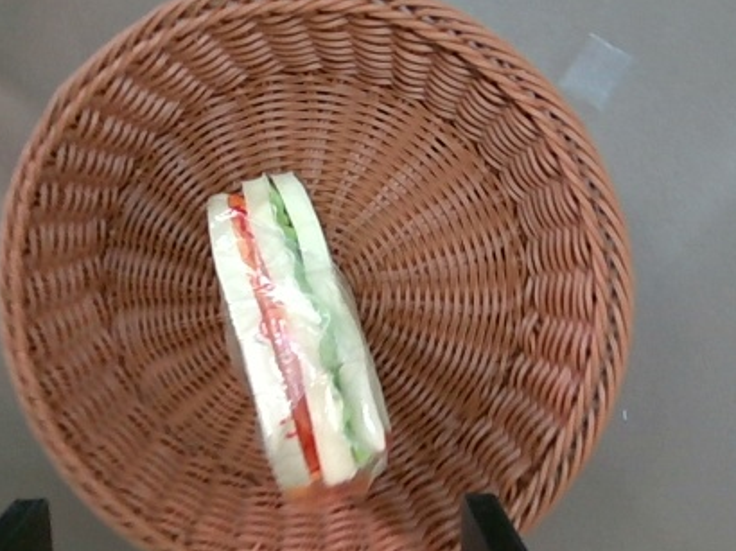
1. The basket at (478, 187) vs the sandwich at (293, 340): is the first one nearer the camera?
no
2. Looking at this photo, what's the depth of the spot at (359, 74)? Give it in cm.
34.3 centimeters
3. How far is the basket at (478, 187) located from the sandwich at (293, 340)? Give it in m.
0.129 meters
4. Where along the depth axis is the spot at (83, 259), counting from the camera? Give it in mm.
353 millimeters
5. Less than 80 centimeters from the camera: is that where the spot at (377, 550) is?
yes
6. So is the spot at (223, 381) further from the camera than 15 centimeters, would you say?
yes
